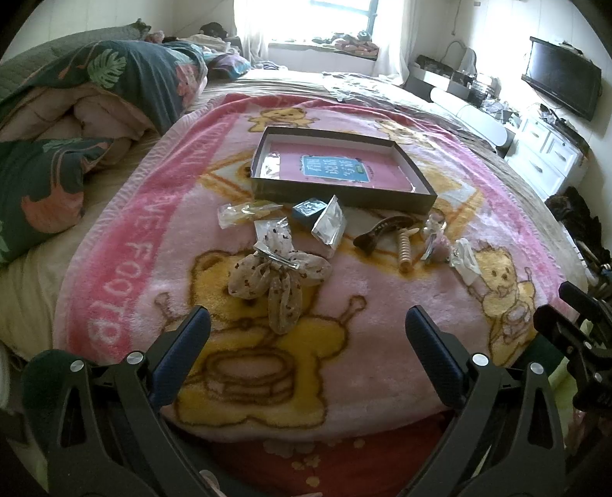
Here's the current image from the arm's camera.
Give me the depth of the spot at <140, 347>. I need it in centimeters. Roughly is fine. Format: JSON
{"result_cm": 18}
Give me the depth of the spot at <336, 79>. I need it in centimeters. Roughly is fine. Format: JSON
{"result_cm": 129}
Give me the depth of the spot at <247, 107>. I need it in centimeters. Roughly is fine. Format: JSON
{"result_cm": 64}
